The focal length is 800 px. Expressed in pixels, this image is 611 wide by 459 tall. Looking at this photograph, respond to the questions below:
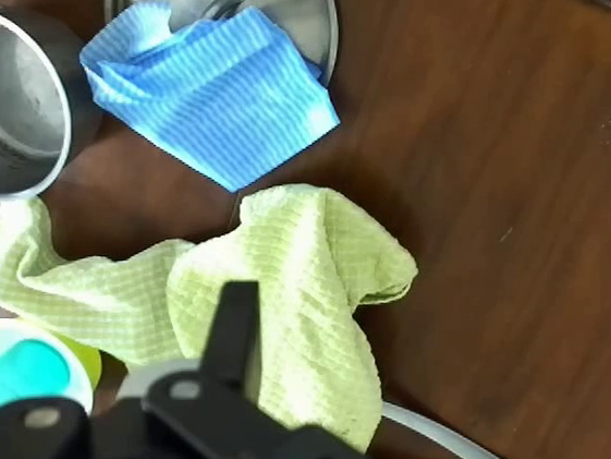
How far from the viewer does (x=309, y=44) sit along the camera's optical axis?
24.03 inches

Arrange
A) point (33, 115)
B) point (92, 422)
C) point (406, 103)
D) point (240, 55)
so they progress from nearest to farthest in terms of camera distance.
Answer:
1. point (92, 422)
2. point (240, 55)
3. point (406, 103)
4. point (33, 115)

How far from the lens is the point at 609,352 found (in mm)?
648

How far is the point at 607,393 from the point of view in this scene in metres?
0.66

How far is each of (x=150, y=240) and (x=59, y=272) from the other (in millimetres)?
83

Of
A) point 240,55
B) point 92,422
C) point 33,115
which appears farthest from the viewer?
point 33,115

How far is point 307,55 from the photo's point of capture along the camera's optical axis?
614mm

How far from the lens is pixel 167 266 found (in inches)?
27.87

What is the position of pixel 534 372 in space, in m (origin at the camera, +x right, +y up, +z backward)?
(0.194, -0.121, -0.673)

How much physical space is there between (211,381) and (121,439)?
1.5cm

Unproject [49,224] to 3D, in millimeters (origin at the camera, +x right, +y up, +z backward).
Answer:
(-231, 5, -729)

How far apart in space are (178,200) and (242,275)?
0.10m

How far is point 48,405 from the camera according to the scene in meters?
0.11

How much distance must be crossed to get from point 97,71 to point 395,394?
1.231 feet

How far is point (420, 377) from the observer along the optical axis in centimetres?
70.4

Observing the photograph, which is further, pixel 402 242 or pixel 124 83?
pixel 402 242

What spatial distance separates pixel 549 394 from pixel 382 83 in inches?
11.84

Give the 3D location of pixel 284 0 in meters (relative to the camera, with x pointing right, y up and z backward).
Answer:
(-0.016, 0.173, -0.604)

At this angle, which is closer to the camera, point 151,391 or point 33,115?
point 151,391

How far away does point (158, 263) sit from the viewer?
70.7 centimetres

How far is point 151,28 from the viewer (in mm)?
569

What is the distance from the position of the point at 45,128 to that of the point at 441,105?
33.8cm

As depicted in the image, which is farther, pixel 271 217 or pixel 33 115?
pixel 33 115
